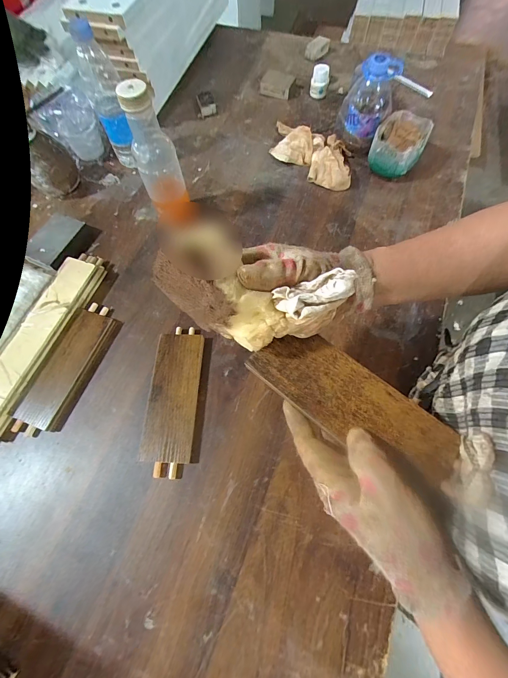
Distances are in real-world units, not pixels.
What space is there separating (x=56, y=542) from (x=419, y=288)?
490mm

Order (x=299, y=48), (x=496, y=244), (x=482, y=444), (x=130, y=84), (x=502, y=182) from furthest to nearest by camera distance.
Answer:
(x=502, y=182) → (x=299, y=48) → (x=130, y=84) → (x=496, y=244) → (x=482, y=444)

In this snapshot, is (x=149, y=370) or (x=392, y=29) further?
(x=392, y=29)

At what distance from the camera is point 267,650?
316 millimetres

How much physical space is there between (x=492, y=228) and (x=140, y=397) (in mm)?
440

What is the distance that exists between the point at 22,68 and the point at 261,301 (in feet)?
2.54

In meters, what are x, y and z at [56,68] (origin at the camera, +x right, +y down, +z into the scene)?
(-0.397, -0.541, 0.606)

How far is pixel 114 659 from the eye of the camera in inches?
12.45

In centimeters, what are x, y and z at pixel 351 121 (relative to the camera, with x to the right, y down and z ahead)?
(18.0, -39.9, 55.6)

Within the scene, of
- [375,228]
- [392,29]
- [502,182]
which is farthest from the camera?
[502,182]

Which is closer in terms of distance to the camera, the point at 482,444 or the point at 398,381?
the point at 482,444

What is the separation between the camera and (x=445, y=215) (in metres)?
0.53

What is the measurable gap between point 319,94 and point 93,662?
3.240 feet

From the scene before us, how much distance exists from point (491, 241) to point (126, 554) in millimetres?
503

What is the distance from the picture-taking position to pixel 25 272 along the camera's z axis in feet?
1.47

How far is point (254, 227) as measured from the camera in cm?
54.5

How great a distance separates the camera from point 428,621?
0.19 m

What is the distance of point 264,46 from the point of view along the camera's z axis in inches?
29.61

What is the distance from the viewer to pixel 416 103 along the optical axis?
656 mm

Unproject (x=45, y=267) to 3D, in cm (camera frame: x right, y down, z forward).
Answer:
(-34.2, -11.7, 49.6)

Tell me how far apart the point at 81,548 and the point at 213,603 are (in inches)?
6.58

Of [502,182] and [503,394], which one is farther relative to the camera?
[502,182]

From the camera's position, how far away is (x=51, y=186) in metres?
0.55
